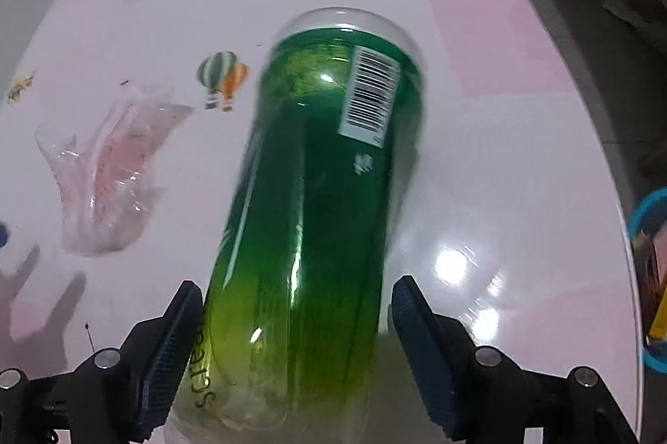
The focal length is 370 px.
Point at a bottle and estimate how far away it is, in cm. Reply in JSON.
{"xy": [270, 405], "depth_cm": 8.6}
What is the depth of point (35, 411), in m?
0.054
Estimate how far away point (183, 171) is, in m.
0.205
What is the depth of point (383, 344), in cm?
13.6
